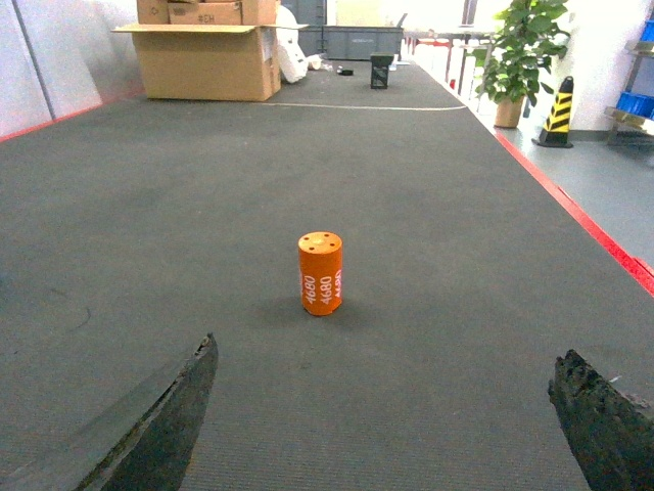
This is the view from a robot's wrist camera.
Query: What depth would a depth sensor at the camera report for the red strip at (637, 268)?
(A) 52.6 centimeters (B) 105.8 centimeters (C) 212.9 centimeters
Result: (A) 52.6 centimeters
Query: What width must the gripper clear to close on the orange cap?
(A) 4.1 centimeters (B) 2.0 centimeters
Result: (A) 4.1 centimeters
Query: Need to know how long the orange cap is before moving on.
(A) 18.5 centimeters (B) 9.1 centimeters (C) 4.5 centimeters (D) 37.5 centimeters
Result: (B) 9.1 centimeters
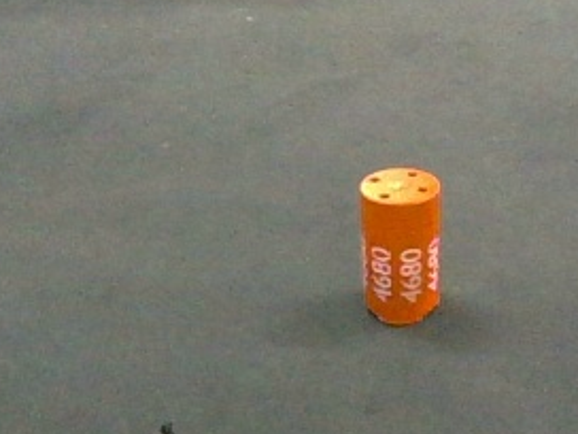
Query: What depth would a depth sensor at the camera report for the orange cap?
(A) 16.6 centimeters (B) 27.7 centimeters (C) 76.3 centimeters (D) 45.9 centimeters
Result: (D) 45.9 centimeters
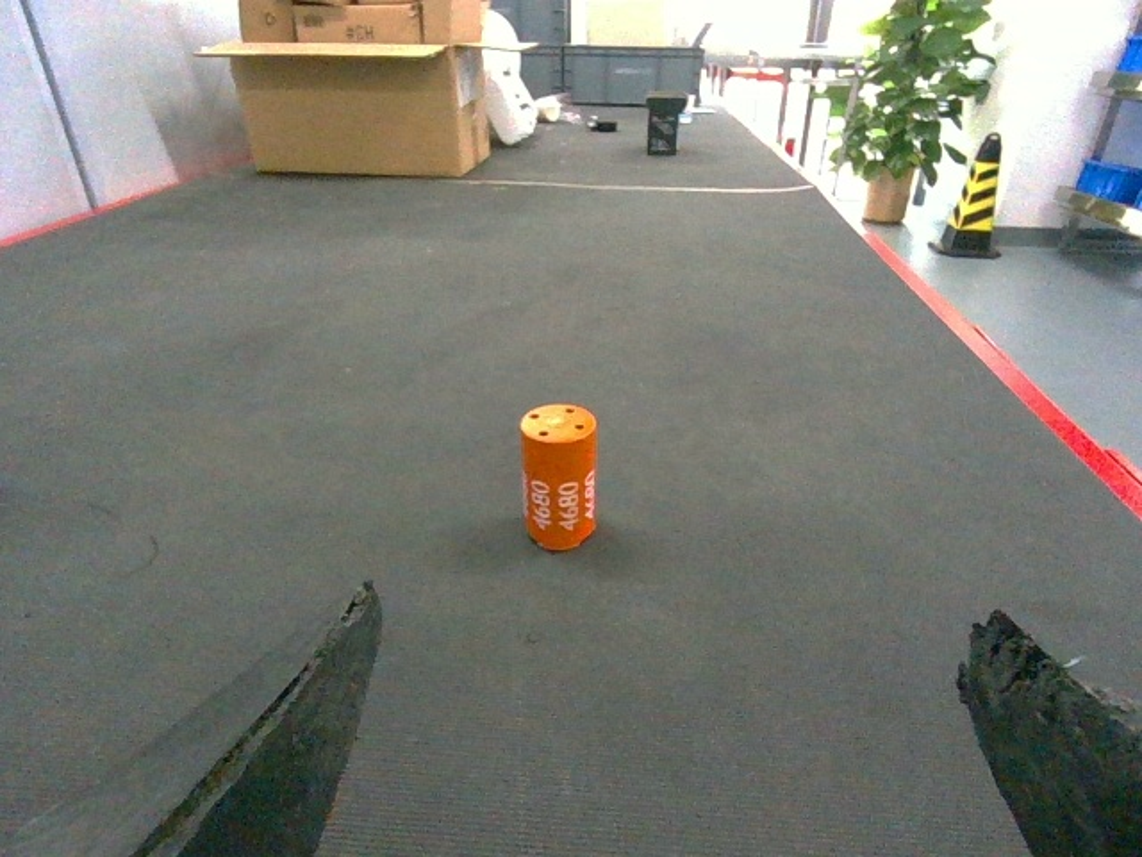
Query: What depth would a depth sensor at the camera report for the orange cap?
(A) 61.6 centimeters (B) 41.2 centimeters (C) 92.2 centimeters
Result: (B) 41.2 centimeters
